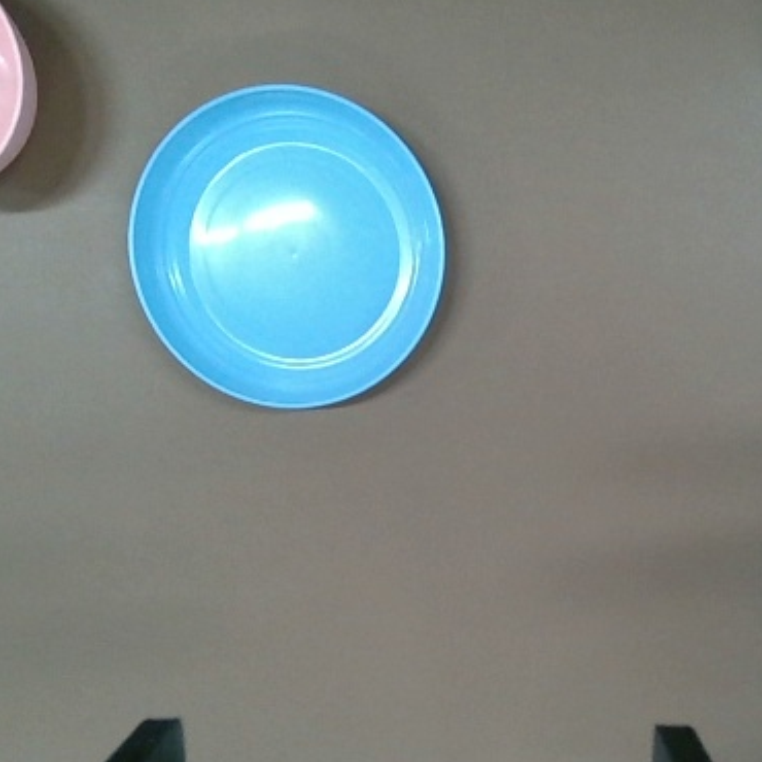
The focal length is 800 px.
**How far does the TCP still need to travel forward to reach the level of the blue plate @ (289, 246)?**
37.5 cm

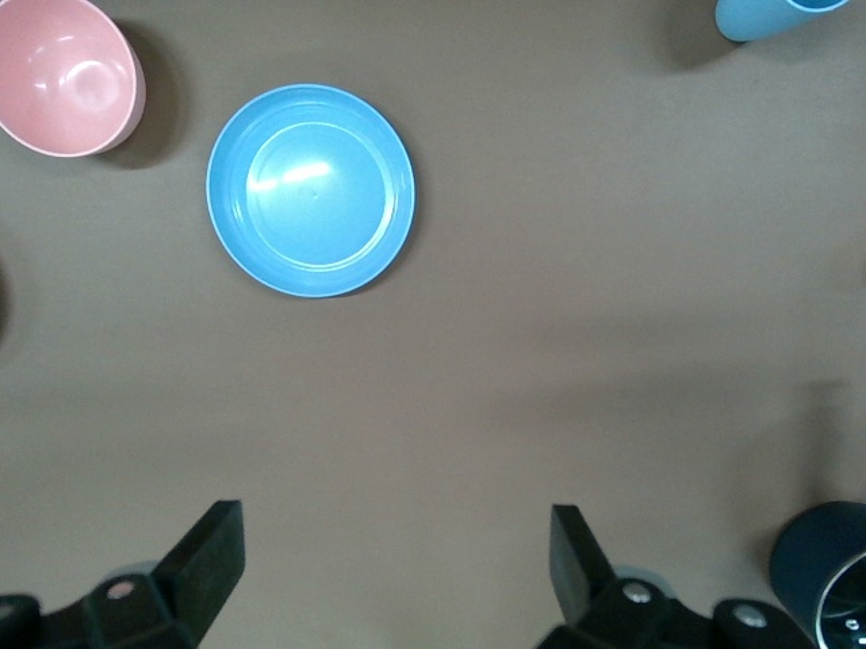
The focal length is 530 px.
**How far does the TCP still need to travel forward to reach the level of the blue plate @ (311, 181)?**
37.2 cm

